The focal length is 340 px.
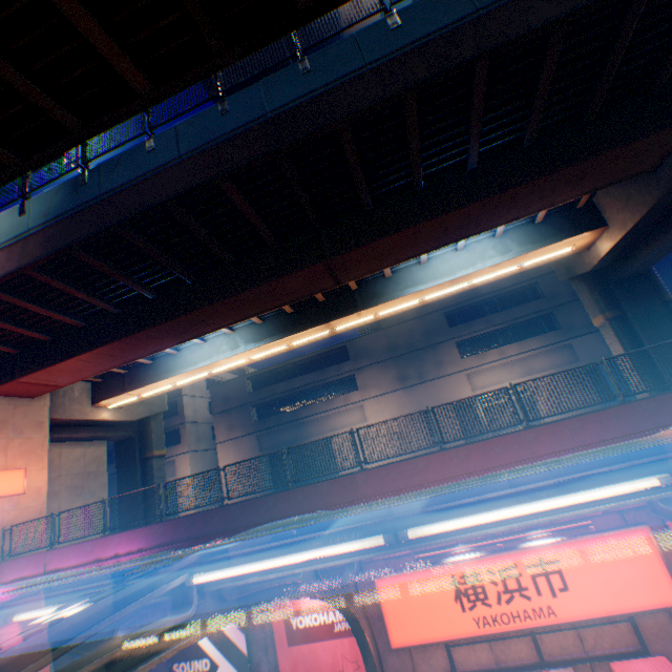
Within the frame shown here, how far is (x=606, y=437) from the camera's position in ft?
28.6

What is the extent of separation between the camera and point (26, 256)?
34.0 feet

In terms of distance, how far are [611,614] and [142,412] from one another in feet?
80.6

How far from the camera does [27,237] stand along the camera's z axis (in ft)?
34.8

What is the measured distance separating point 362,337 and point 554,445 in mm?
24319

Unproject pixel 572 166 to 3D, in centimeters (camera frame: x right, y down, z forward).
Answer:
(705, -505, 1000)

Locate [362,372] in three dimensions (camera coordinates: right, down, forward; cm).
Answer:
(255, 345, 3203)

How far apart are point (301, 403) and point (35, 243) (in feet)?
85.9

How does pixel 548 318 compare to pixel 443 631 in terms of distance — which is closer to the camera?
pixel 443 631

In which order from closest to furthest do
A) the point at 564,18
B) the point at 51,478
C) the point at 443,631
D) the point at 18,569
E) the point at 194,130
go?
1. the point at 564,18
2. the point at 443,631
3. the point at 194,130
4. the point at 18,569
5. the point at 51,478

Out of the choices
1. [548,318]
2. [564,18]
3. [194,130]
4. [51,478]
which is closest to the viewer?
[564,18]

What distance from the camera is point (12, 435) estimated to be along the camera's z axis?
15.0 m

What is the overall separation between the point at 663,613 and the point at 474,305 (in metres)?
26.3

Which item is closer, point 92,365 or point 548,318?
point 92,365

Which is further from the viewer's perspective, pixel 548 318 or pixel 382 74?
pixel 548 318

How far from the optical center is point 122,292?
13.0 metres

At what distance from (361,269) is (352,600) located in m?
9.86

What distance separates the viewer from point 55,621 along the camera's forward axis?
2445 millimetres

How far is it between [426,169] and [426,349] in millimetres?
21852

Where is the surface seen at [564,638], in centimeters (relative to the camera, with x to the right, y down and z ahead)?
(538, 714, 792)

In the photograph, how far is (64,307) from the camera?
12.8 meters

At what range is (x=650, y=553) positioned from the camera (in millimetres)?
7688

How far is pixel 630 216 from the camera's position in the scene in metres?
13.0
